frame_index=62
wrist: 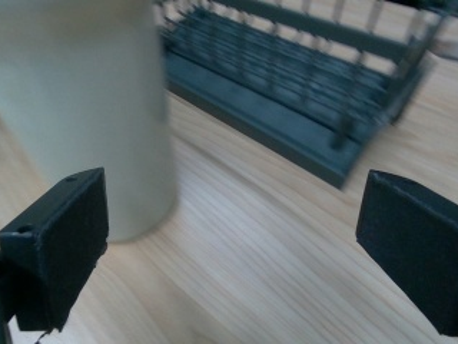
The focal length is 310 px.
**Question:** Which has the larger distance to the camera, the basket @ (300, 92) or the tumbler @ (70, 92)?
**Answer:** The basket

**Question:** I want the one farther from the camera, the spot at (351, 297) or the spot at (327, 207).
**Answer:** The spot at (327, 207)

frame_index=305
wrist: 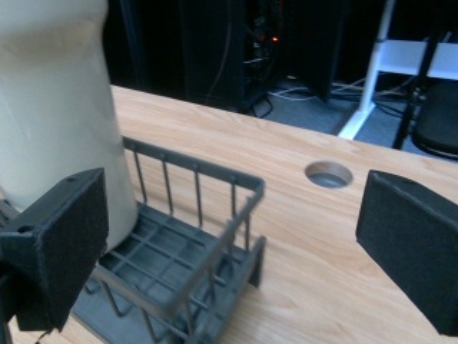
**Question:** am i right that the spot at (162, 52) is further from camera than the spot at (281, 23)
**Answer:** No

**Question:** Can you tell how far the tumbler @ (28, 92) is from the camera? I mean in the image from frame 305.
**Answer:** 136 mm

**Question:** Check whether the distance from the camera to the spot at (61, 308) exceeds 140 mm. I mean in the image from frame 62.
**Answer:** No

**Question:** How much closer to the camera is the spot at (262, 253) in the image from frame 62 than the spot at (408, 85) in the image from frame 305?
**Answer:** 1700 mm

